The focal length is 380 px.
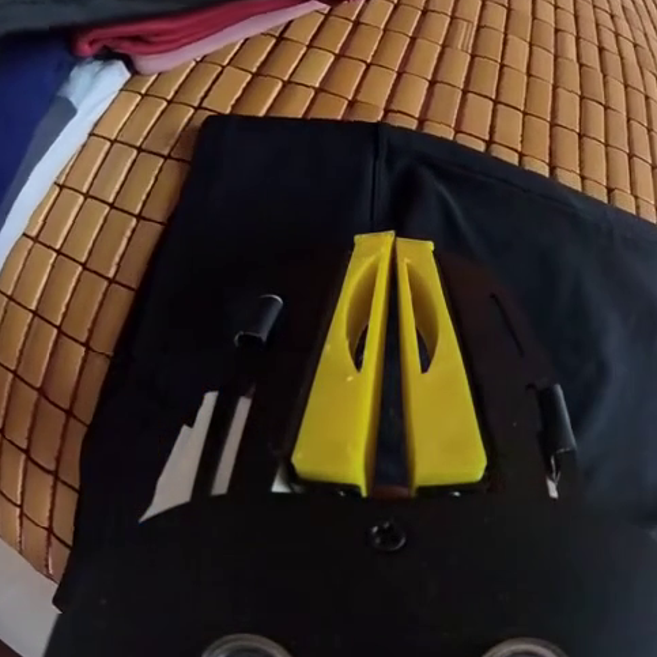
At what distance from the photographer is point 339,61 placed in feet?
0.732

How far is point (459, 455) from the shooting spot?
66 millimetres

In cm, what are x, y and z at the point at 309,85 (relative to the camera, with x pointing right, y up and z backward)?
(-1.8, 15.8, -22.0)

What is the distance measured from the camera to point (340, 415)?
75mm

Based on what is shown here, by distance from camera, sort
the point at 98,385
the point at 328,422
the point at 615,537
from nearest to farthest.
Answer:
the point at 615,537 < the point at 328,422 < the point at 98,385

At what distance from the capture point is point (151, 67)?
0.698ft

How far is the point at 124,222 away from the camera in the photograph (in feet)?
0.690

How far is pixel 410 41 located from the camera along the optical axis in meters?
0.227

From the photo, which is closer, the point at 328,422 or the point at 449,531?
the point at 449,531

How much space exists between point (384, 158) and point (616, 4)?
379 millimetres

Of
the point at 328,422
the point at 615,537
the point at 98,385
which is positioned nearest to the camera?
the point at 615,537

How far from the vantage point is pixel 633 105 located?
0.216 metres

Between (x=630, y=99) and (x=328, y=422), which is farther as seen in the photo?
(x=630, y=99)

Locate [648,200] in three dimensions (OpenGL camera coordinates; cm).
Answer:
(23.7, 8.4, -20.6)

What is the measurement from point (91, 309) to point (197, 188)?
3.71 inches

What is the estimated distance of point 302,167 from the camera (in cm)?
21.1

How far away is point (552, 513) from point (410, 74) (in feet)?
0.882

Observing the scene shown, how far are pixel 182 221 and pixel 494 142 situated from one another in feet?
0.665

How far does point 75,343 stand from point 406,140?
23.1 cm

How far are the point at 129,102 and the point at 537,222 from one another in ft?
0.947

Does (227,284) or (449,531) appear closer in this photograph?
(449,531)

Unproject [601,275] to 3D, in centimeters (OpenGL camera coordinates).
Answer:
(17.3, 2.6, -20.1)

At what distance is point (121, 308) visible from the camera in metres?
0.205
